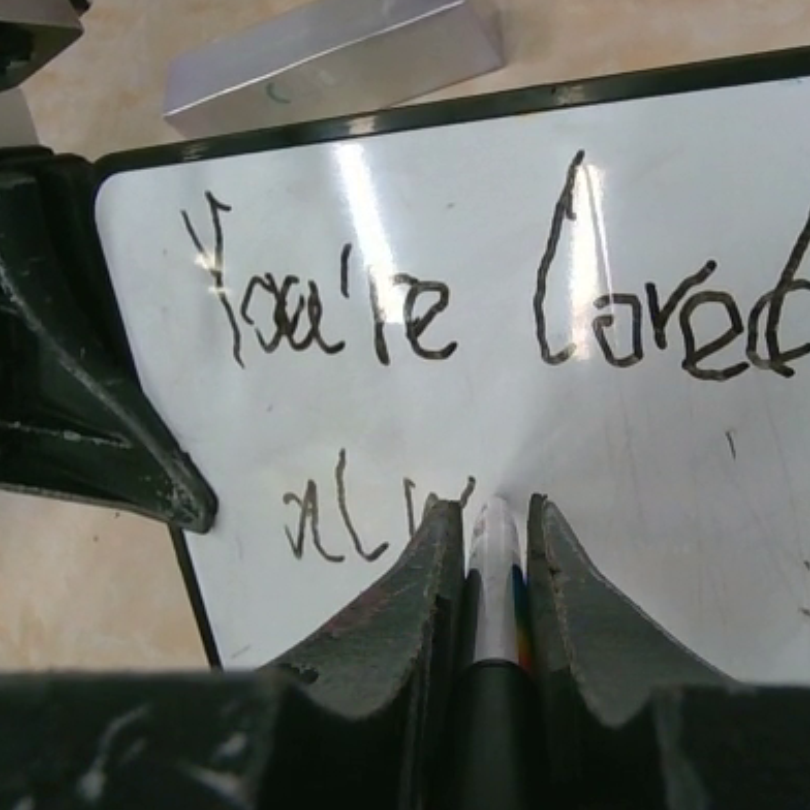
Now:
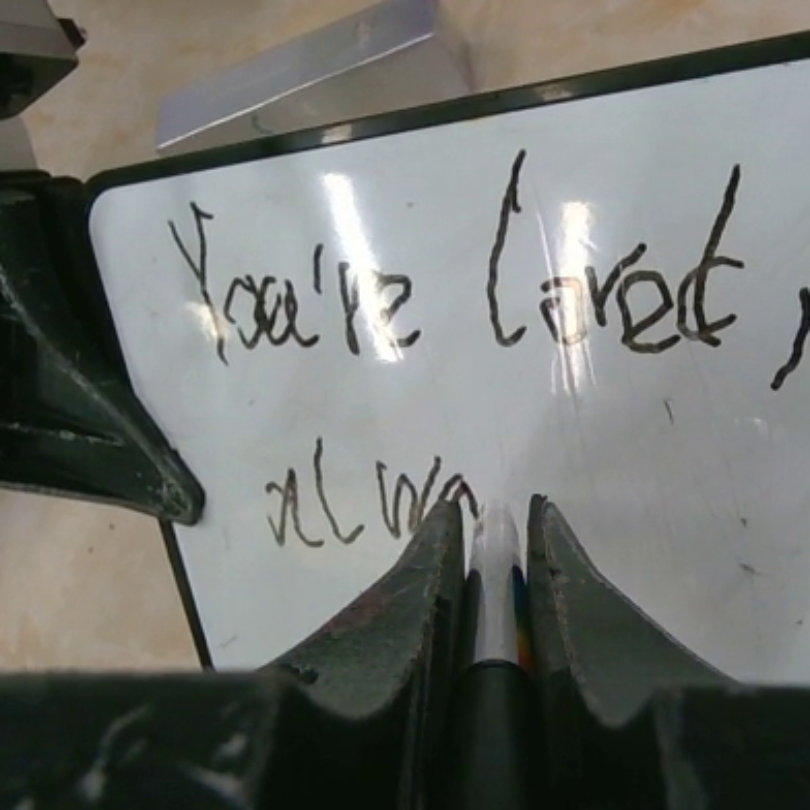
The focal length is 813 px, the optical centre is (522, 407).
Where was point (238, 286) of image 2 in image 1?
[257, 284]
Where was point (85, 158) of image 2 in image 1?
[89, 121]
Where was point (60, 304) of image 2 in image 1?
[64, 296]
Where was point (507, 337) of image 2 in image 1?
[554, 355]
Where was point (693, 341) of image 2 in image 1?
[763, 370]
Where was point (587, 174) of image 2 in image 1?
[653, 182]
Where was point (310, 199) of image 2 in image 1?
[338, 194]
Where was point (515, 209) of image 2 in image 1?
[569, 216]
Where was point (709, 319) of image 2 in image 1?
[783, 347]
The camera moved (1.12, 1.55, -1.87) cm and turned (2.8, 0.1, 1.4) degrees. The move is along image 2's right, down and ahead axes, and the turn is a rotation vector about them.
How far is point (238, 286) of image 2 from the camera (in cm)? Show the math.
Same point in image 1: (257, 284)
Lens distortion: small
With the camera's turn undone = (257, 284) rotated by (-2.8, -0.1, -1.4) degrees = (255, 331)
Parallax in y = 331 − 286 = 45 px
Pixels from centre = 331 − 407 = -76 px
Depth = (focal length × move down − pixels from centre × move ahead) / parallax = (813 × 1.55 − (-76) × (-1.87)) / 45 = (1260.15 − 142.12) / 45 = 1118.03 / 45 = 24.8 cm
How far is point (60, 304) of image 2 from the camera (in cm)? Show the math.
Same point in image 1: (64, 296)
Lens distortion: small
With the camera's turn undone = (64, 296) rotated by (-2.8, -0.1, -1.4) degrees = (62, 347)
Parallax in y = 347 − 304 = 43 px
Pixels from centre = 347 − 407 = -60 px
Depth = (focal length × move down − pixels from centre × move ahead) / parallax = (813 × 1.55 − (-60) × (-1.87)) / 43 = (1260.15 − 112.2) / 43 = 1147.95 / 43 = 26.7 cm
